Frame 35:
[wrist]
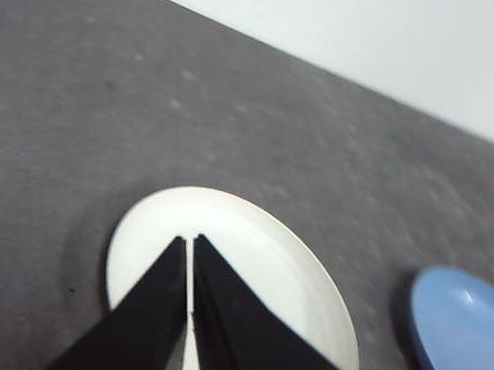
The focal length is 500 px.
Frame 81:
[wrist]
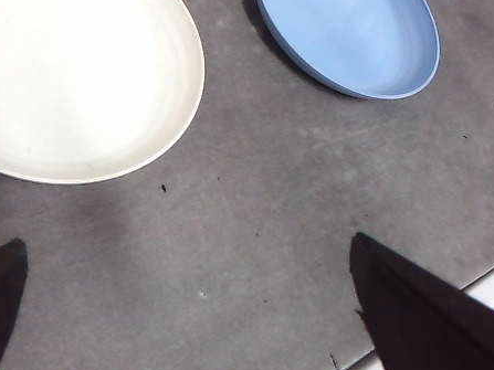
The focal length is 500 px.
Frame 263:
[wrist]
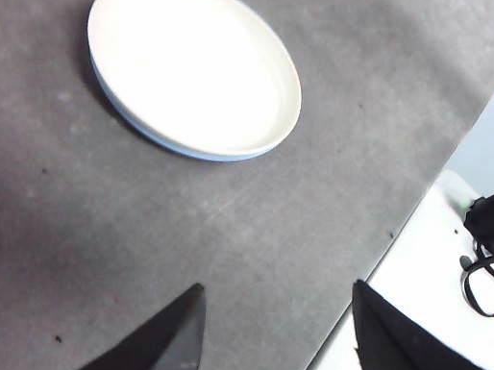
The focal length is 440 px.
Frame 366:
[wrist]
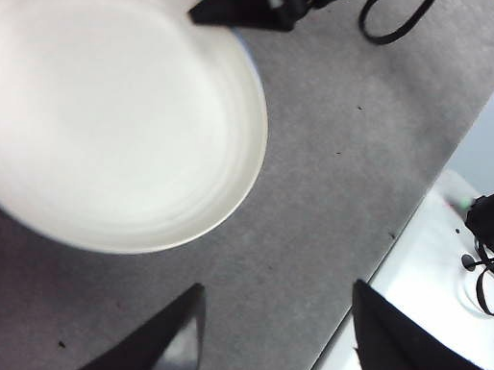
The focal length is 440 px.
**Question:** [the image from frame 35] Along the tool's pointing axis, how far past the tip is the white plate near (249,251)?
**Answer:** 26.1cm.

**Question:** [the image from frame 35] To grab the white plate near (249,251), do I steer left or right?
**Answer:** Right.

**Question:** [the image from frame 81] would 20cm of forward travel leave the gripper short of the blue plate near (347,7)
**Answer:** Yes.

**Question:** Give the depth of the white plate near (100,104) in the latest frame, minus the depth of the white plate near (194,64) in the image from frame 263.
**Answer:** -12.7cm.

